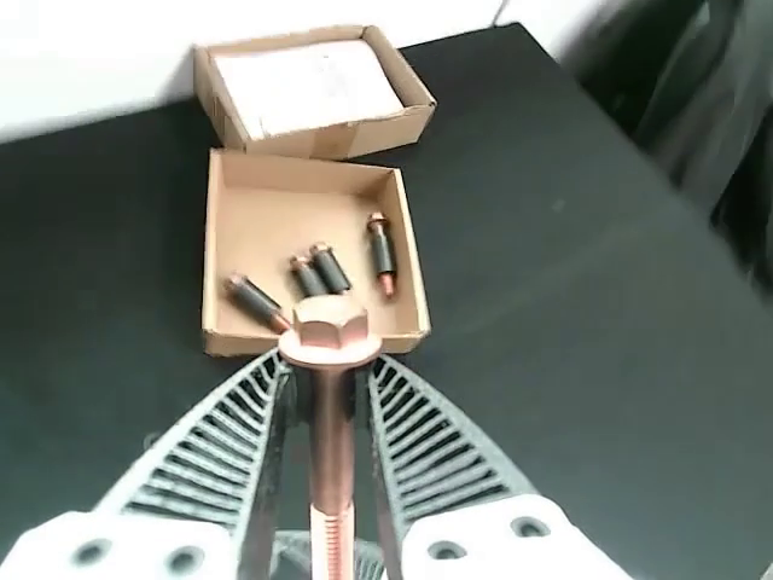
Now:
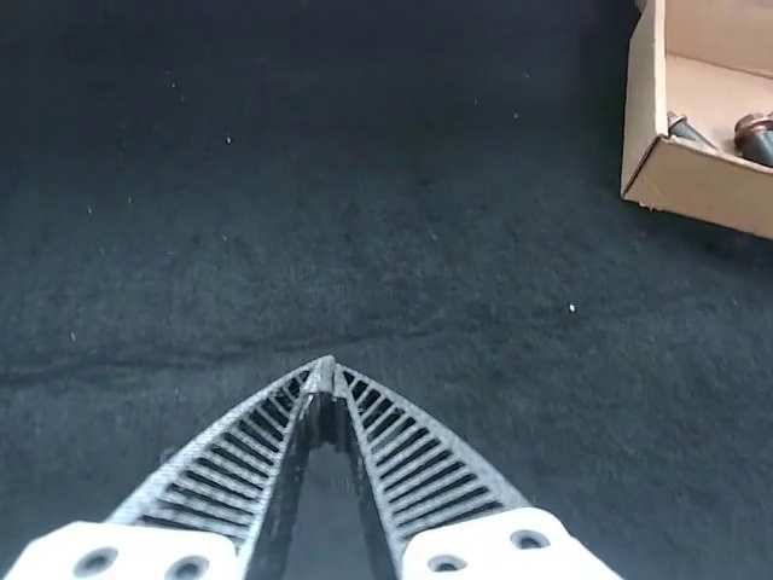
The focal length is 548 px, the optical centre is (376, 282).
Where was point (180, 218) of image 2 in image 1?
out of view
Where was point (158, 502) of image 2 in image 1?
on the gripper
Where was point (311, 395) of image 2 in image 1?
on the gripper
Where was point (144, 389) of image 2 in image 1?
out of view
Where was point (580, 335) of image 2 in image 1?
hidden
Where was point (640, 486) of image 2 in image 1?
out of view
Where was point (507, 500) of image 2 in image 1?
on the gripper
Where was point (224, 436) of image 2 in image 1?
on the gripper
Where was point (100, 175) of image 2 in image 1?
out of view
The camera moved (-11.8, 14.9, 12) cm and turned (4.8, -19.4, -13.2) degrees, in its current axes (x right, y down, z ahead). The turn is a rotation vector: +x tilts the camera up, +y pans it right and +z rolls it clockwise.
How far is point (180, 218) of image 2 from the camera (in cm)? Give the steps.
Same point in image 1: out of view, so can't triangulate
Depth ≈ 24.3 cm
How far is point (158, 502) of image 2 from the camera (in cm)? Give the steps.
Same point in image 1: it moves with the camera, so can't triangulate
Depth ≈ 8.5 cm
